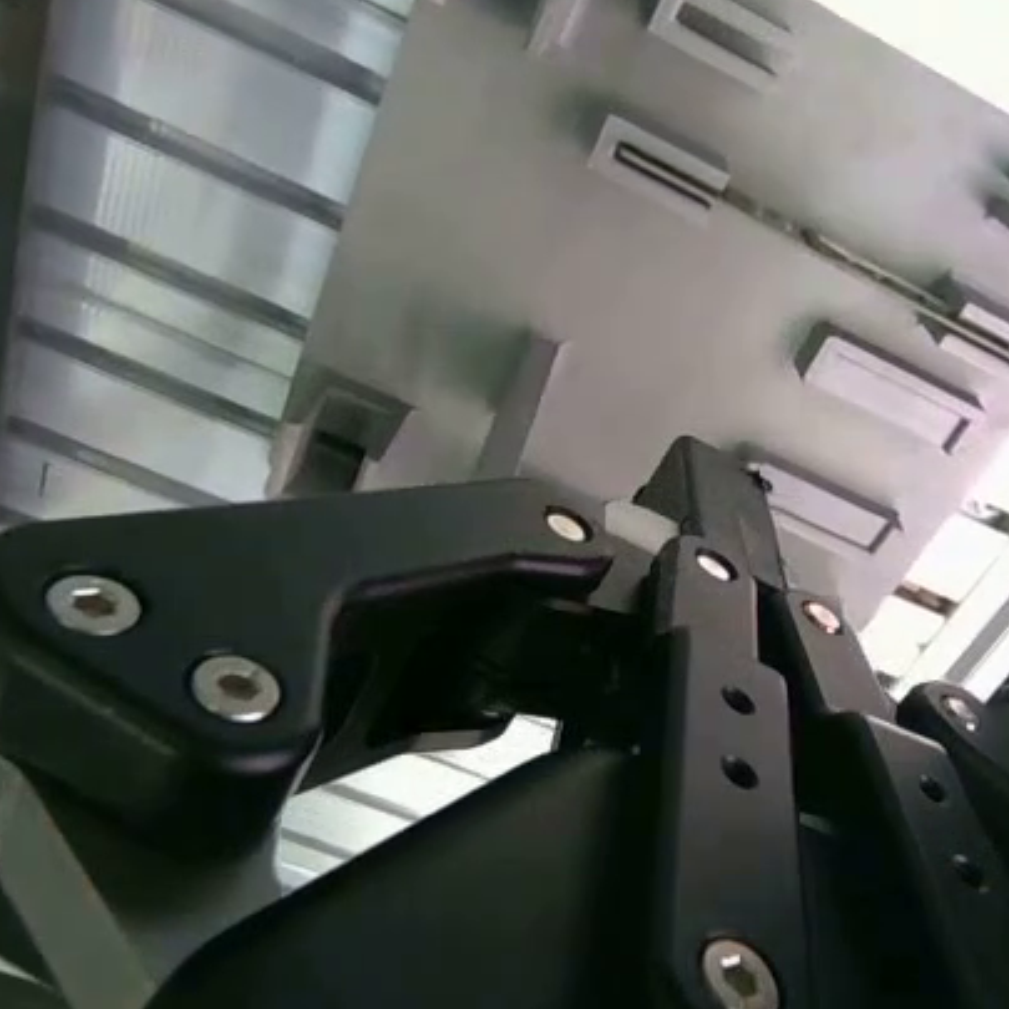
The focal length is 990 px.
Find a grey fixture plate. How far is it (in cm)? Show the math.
Pixel: (487, 237)
Opposite edges: (385, 102), (991, 457)
Apparent span = √((991 − 385)² + (457 − 102)²) = 702 px
Actual span ≈ 21.5 cm
Depth = focal length × actual span ÷ apparent span = 990 × 21.5 ÷ 702 = 30.3 cm
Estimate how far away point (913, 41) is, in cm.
26.7
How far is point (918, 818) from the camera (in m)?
0.090
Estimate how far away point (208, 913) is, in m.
0.069
